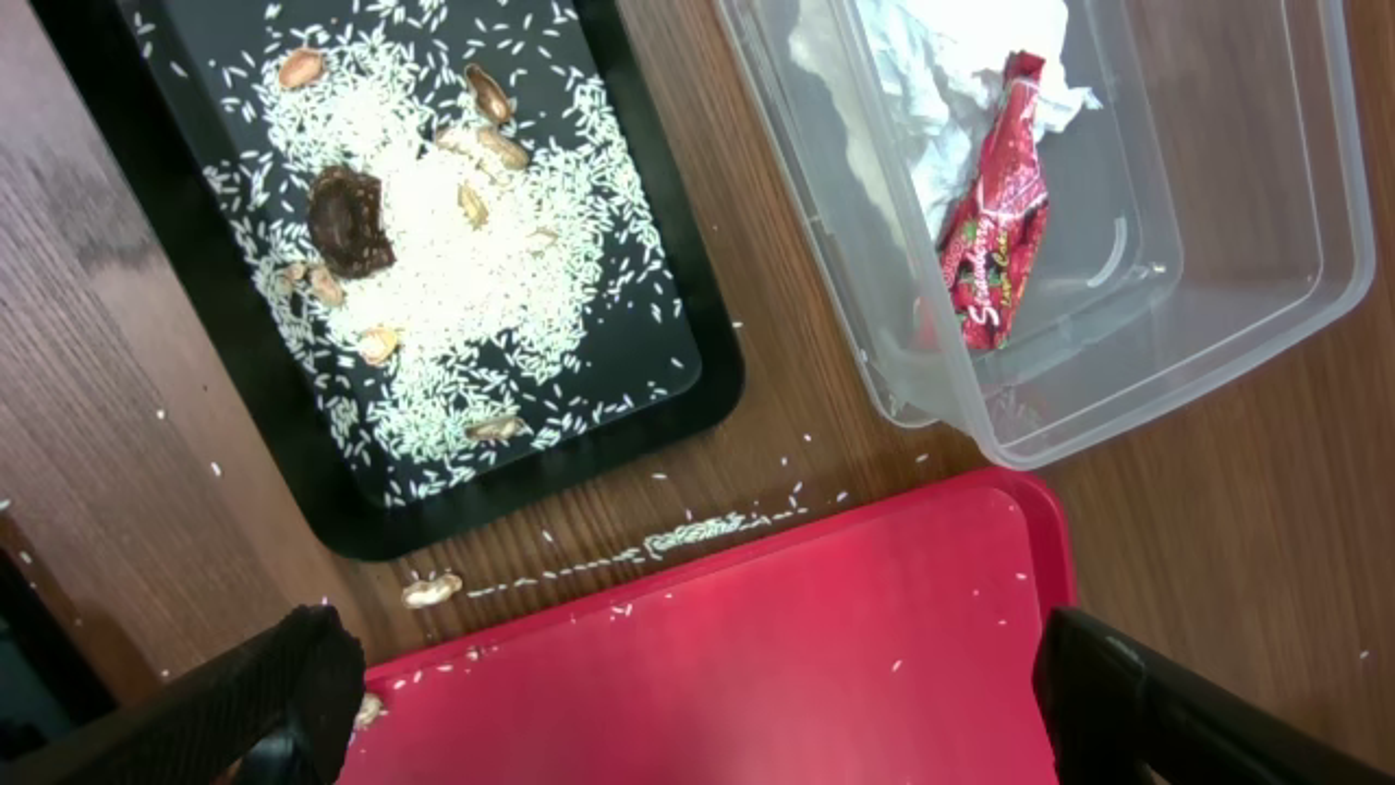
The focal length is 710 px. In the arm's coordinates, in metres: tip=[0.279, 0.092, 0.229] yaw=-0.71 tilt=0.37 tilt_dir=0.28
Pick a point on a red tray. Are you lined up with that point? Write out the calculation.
Red tray: pixel (807, 661)
Spot straight below the gripper: (584, 390)
Error right in the image ≈ 0.116 m
Error up in the image ≈ -0.148 m
Image right, in the arm's axes = (cos(yaw), sin(yaw)) = (cos(-0.71), sin(-0.71)) = (0.758, -0.652)
Image up, in the arm's axes = (-sin(yaw), cos(yaw)) = (0.652, 0.758)
Move = error right × image right + error up × image up = 0.116 × (0.758, -0.652) + (-0.148) × (0.652, 0.758) = (-0.009, -0.188) m
Target = tip + move = (0.279, 0.092) + (-0.009, -0.188) = (0.270, -0.096) m
Length of the move = √((-0.009)² + (-0.188)²) = 0.188 m
Lined up (within 0.02 m)? 0.188 ≥ 0.02, so no
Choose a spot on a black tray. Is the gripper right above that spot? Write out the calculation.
Black tray: pixel (371, 530)
Spot straight below the gripper: (584, 390)
Error right in the image ≈ -0.094 m
Error up in the image ≈ -0.060 m
Image right, in the arm's axes = (cos(yaw), sin(yaw)) = (cos(-0.71), sin(-0.71)) = (0.758, -0.652)
Image up, in the arm's axes = (-sin(yaw), cos(yaw)) = (0.652, 0.758)
Move = error right × image right + error up × image up = -0.094 × (0.758, -0.652) + (-0.060) × (0.652, 0.758) = (-0.110, 0.016) m
Target = tip + move = (0.279, 0.092) + (-0.110, 0.016) = (0.169, 0.108) m
Length of the move = √((-0.110)² + 0.016²) = 0.111 m
Lined up (within 0.02 m)? 0.111 ≥ 0.02, so no
